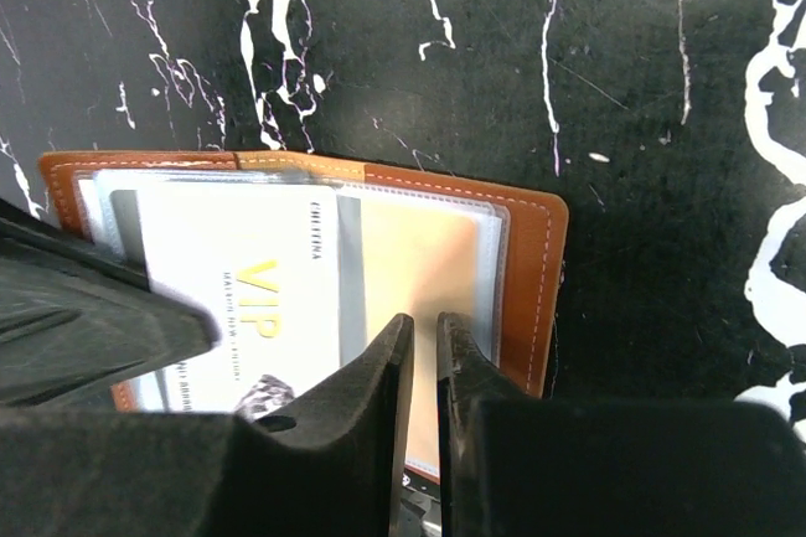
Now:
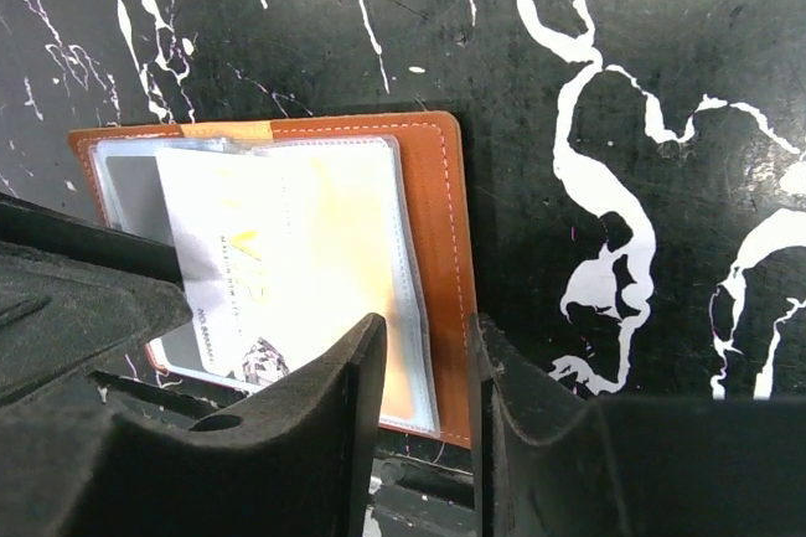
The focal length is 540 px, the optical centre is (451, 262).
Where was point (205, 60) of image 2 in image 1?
[337, 101]
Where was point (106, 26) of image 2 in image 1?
[223, 47]
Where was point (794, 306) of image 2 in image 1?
out of view
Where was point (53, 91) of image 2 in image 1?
[151, 102]
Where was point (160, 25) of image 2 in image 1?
[289, 56]
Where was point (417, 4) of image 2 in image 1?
[616, 88]
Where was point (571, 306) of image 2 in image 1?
hidden
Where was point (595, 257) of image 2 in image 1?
[771, 385]
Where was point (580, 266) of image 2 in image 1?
[750, 390]
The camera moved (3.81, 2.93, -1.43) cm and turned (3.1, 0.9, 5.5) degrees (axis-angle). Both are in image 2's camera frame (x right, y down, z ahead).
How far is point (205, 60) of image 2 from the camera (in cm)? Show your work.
In image 1: (337, 101)
Lens distortion: small
Without the rotation = (337, 101) rotated by (-3.1, -0.9, -5.5) degrees = (316, 144)
Parallax in x = 316 - 205 = 111 px
Pixels from centre = 316 - 451 = -135 px
Depth = (focal length * move right - pixels from centre * move ahead) / parallax = (540 * 3.81 - (-135) * (-1.43)) / 111 = (2057.4 - 193.05) / 111 = 1864.35 / 111 = 16.8 cm
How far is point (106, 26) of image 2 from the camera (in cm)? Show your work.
In image 1: (223, 47)
Lens distortion: small
Without the rotation = (223, 47) rotated by (-3.1, -0.9, -5.5) degrees = (199, 102)
Parallax in x = 199 - 106 = 93 px
Pixels from centre = 199 - 451 = -252 px
Depth = (focal length * move right - pixels from centre * move ahead) / parallax = (540 * 3.81 - (-252) * (-1.43)) / 93 = (2057.4 - 360.36) / 93 = 1697.04 / 93 = 18.2 cm
